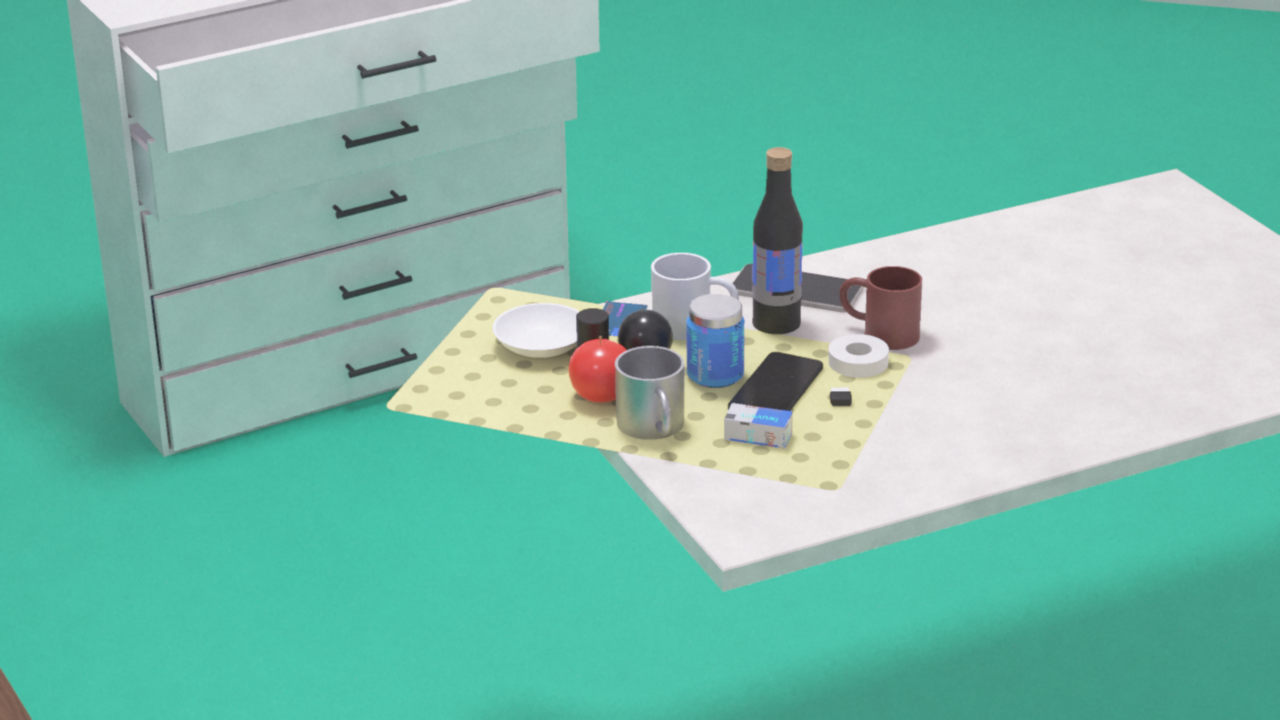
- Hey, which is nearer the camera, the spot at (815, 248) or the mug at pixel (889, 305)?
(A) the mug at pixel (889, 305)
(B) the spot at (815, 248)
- (A) the mug at pixel (889, 305)
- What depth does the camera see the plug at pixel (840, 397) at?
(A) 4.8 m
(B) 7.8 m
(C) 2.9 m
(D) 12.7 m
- (C) 2.9 m
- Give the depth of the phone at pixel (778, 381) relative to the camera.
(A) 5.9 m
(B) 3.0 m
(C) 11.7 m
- (B) 3.0 m
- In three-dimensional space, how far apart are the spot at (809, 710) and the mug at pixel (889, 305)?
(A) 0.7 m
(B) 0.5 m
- (A) 0.7 m
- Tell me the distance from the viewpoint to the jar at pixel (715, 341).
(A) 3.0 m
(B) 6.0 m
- (A) 3.0 m
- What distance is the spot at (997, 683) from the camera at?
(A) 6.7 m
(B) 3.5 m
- (B) 3.5 m
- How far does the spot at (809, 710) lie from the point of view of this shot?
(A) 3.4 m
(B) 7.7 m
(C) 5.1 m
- (A) 3.4 m
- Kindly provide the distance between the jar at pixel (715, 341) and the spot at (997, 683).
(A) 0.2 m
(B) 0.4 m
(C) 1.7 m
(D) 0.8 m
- (D) 0.8 m
